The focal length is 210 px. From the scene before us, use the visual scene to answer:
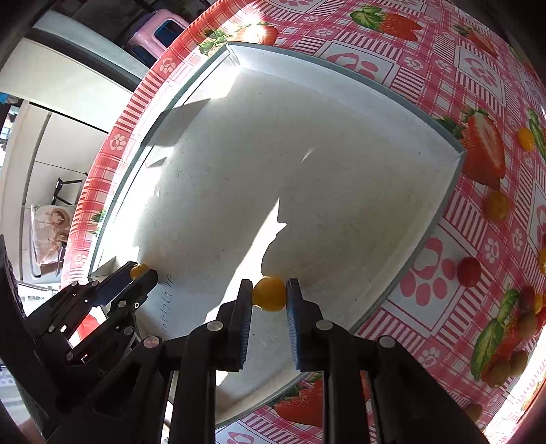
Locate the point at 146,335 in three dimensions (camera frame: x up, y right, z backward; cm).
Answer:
(-11.0, -12.9, -17.9)

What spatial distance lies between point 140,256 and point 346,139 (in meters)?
0.209

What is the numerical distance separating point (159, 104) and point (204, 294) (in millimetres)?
193

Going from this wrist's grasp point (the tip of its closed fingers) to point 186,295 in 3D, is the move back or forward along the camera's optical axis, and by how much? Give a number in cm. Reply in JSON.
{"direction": "forward", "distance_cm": 3.1}

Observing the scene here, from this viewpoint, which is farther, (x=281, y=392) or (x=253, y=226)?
(x=253, y=226)

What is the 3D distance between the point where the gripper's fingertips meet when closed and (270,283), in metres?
0.013

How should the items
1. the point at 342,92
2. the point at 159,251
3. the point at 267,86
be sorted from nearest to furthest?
the point at 342,92 → the point at 267,86 → the point at 159,251

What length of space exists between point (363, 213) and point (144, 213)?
0.192 meters

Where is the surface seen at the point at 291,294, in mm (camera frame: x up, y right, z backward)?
(-31, 12, -104)

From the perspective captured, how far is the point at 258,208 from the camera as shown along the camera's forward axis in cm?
14.5

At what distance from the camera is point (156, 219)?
0.176m

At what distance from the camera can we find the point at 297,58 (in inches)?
4.51

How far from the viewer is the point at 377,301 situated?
0.092m

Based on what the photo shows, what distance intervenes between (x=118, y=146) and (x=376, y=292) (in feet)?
0.837

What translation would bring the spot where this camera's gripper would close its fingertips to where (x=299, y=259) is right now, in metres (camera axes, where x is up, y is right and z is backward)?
(0.020, 0.019, -0.005)

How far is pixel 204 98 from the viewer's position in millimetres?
165

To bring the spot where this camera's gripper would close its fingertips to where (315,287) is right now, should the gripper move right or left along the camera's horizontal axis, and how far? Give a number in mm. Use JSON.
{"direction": "right", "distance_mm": 30}

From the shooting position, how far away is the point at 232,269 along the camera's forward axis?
148mm

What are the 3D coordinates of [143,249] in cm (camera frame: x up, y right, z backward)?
(-1.6, -12.2, -18.0)

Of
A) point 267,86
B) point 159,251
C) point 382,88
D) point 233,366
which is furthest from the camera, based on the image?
point 159,251

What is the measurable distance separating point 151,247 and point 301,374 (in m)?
0.164

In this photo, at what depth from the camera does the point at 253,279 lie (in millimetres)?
143

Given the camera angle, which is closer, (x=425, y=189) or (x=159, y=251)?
(x=425, y=189)

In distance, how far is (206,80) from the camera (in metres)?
0.150

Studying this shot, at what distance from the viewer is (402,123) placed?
0.344 ft

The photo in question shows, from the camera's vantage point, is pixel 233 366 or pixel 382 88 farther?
pixel 382 88

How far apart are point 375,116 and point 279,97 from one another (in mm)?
78
